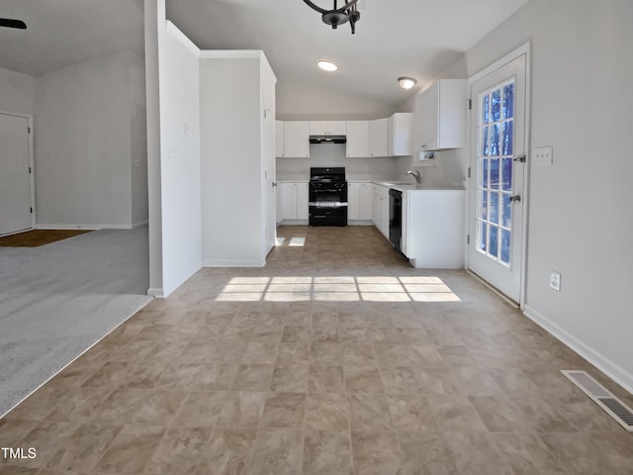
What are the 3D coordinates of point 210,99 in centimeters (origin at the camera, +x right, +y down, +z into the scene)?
(-108, -140, 480)

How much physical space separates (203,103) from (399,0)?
213 centimetres

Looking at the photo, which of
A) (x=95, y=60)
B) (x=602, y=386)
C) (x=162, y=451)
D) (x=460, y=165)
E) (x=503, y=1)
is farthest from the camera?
(x=95, y=60)

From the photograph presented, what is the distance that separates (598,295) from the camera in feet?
7.92

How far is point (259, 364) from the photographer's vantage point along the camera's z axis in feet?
8.01

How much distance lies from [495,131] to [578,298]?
1737mm

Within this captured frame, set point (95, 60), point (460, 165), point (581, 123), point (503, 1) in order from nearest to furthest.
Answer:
point (581, 123)
point (503, 1)
point (460, 165)
point (95, 60)

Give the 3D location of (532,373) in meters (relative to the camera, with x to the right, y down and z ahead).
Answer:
(1.06, 0.67, 2.32)

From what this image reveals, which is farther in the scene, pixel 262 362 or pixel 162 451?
pixel 262 362

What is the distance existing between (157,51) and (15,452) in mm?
2859

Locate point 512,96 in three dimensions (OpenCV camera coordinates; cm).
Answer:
(146, -105, 350)

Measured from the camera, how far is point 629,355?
7.09 ft

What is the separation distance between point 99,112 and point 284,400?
7.09 meters

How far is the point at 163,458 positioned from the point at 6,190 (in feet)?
22.9

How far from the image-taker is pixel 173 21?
5.24m

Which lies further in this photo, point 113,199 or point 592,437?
point 113,199

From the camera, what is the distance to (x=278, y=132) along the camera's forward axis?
8609 mm

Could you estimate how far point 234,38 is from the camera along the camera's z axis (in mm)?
5508

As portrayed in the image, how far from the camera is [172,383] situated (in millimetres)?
2217

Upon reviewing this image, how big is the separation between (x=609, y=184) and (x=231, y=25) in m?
4.20

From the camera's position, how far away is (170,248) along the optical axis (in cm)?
392

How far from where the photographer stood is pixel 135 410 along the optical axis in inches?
77.2
